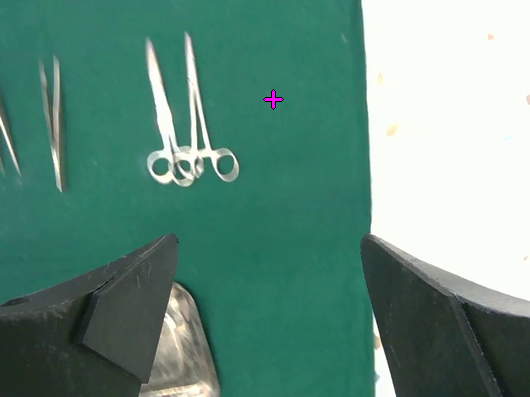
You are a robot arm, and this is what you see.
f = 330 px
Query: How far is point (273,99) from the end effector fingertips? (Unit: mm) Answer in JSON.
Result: {"answer_mm": 203}
